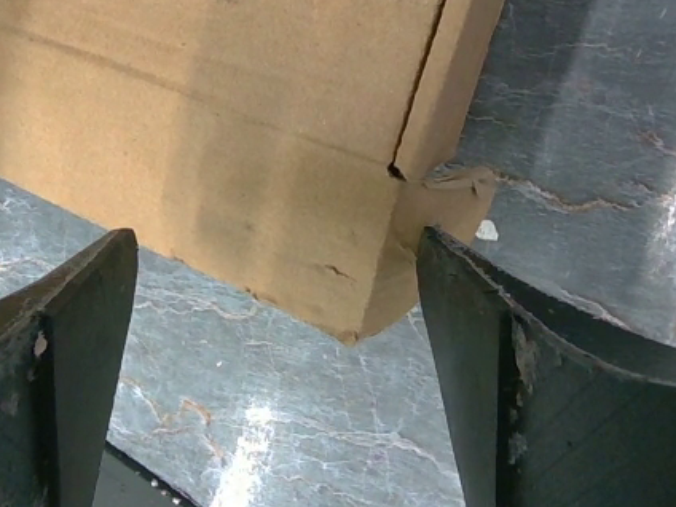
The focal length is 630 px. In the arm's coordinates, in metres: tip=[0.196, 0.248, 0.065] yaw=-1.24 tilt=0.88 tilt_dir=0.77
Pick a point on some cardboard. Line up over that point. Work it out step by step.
Cardboard: at (208, 5)
Going straight down, the gripper lands at: (282, 242)
Offset right in the picture ~ -0.016 m
Offset up in the picture ~ 0.057 m
Picture right, in the arm's axes = (cos(yaw), sin(yaw)) = (cos(-1.24), sin(-1.24)) = (0.325, -0.946)
Picture up, in the arm's axes = (-sin(yaw), cos(yaw)) = (0.946, 0.325)
Move = offset right * picture right + offset up * picture up = -0.016 * (0.325, -0.946) + 0.057 * (0.946, 0.325) = (0.049, 0.034) m
Target = tip + move = (0.196, 0.248) + (0.049, 0.034) = (0.245, 0.282) m
Length of the move = sqrt(0.049**2 + 0.034**2) = 0.060 m
Lined up before the move (within 0.02 m)? 0.060 >= 0.02, so no
